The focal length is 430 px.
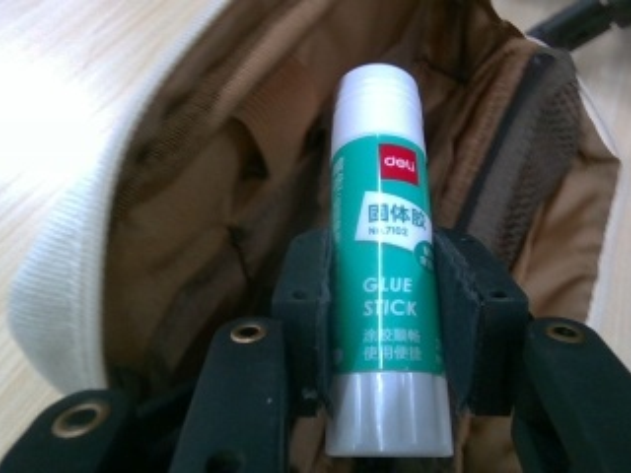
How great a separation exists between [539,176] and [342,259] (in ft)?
0.40

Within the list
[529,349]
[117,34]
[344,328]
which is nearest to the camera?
[529,349]

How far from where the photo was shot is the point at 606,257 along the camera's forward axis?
180mm

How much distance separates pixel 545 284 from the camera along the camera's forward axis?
0.17 m

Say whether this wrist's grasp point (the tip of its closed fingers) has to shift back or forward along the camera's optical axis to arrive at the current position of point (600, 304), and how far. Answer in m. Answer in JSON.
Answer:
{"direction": "forward", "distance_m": 0.057}

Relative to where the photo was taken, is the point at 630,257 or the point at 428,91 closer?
the point at 630,257

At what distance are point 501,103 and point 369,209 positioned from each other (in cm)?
10.3

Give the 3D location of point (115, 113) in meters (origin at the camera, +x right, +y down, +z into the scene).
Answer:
(-0.114, -0.070, 0.250)

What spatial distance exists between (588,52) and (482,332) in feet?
0.85

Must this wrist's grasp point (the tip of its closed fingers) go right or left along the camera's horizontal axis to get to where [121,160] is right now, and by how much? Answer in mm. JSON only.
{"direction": "left", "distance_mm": 63}

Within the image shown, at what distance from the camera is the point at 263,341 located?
0.225 feet

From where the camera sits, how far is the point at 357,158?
11.6 cm

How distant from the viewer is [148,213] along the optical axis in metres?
0.12

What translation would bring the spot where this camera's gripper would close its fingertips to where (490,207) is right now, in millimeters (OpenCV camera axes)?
(49, -18, 45)

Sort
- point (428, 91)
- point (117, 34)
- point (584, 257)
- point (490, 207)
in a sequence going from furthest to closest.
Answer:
point (117, 34) → point (428, 91) → point (584, 257) → point (490, 207)

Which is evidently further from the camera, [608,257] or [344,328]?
[608,257]

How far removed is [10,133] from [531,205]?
273mm

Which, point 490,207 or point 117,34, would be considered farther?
point 117,34

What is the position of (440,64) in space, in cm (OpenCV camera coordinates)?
(6.2, -8.6, 20.9)

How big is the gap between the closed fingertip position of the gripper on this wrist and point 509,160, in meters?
0.09

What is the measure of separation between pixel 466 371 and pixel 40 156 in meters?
0.24

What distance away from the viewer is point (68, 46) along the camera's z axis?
28.6cm

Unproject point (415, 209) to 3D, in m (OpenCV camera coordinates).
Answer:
(0.025, -0.007, 0.106)

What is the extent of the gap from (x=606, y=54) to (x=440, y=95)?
0.13m

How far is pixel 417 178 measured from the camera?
11.6 cm

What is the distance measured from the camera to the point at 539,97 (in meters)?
0.17

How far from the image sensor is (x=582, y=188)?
0.621 ft
